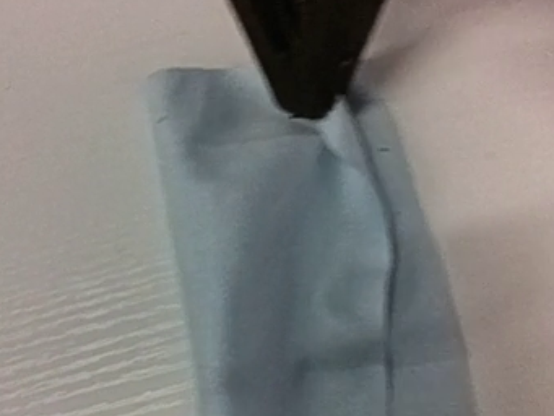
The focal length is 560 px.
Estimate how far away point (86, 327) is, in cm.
13.5
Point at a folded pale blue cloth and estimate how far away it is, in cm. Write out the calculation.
Location: (309, 387)
Edge pixels: (194, 366), (458, 330)
Span in pixels = sqrt((458 - 194)**2 + (366 - 330)**2) = 266 px
Physical span ~ 6.3 cm
Depth = focal length * physical span / span in pixels = 560 * 6.3 / 266 = 13.3 cm
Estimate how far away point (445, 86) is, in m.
0.143
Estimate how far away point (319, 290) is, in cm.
13.1
